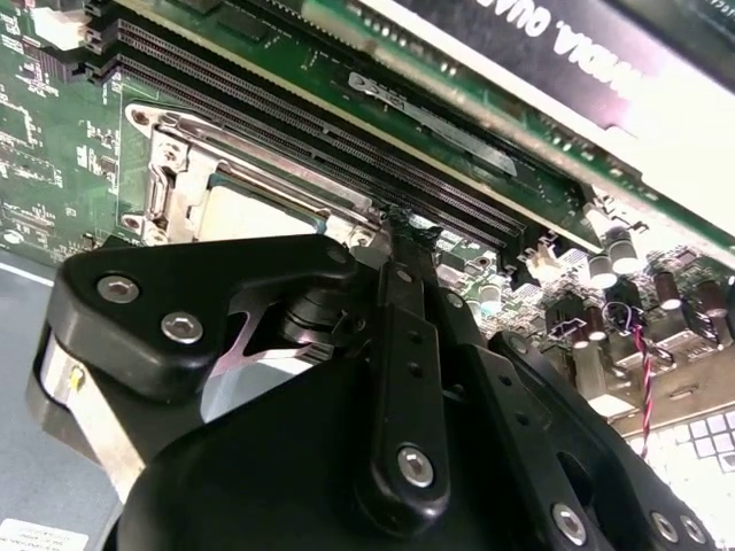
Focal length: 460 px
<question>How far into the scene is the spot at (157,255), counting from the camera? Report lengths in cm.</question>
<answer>Approximately 8.4 centimeters.</answer>
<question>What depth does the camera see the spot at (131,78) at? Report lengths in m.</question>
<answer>Approximately 0.134 meters.</answer>
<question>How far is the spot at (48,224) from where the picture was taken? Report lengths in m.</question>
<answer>Approximately 0.195 meters.</answer>
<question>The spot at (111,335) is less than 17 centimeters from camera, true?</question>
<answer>Yes.</answer>
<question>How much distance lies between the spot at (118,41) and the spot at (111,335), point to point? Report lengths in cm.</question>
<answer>Approximately 9.2 centimeters.</answer>
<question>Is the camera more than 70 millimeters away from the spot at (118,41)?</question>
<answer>Yes.</answer>
